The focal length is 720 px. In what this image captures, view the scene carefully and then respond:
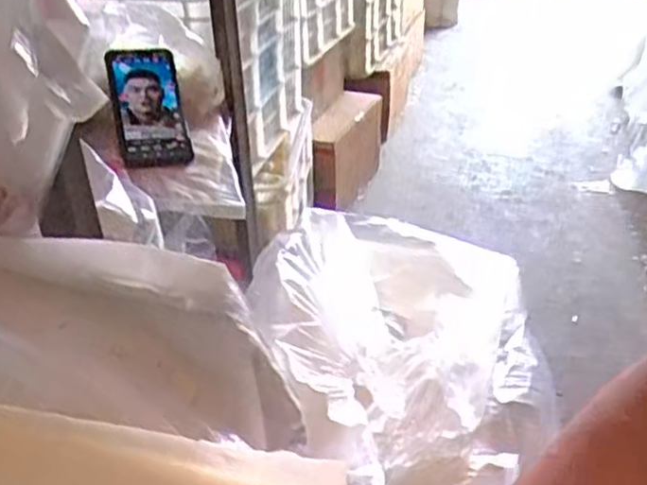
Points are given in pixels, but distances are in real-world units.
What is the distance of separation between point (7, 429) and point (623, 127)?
184.0cm

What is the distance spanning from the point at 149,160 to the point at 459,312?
1.401 feet

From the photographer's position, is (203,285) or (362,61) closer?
(203,285)

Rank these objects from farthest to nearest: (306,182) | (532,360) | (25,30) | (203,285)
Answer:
1. (306,182)
2. (532,360)
3. (203,285)
4. (25,30)

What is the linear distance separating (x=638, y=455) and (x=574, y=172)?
171.1 cm

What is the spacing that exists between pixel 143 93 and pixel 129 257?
1.066 feet

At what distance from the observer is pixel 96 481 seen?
41.3 cm

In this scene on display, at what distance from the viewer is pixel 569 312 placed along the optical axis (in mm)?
1452

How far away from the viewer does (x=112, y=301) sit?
52.6 cm

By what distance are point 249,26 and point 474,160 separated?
97.6cm

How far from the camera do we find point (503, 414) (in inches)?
30.82

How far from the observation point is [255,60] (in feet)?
3.84

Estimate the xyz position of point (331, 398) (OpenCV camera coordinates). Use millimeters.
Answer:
(8, 159, 730)

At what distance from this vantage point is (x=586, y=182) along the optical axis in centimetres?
183.9

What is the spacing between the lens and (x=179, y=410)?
1.502 feet

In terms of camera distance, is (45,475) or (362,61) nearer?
(45,475)

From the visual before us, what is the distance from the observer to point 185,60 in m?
0.83

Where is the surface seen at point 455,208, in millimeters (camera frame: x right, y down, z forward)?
(338, -87, 1835)

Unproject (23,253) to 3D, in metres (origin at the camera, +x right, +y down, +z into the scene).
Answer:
(-0.233, 0.009, 0.555)

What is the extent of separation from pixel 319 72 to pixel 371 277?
742mm

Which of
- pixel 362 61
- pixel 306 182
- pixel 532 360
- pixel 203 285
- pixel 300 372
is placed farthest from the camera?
pixel 362 61

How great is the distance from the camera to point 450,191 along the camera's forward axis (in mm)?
1871

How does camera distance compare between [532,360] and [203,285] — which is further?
[532,360]
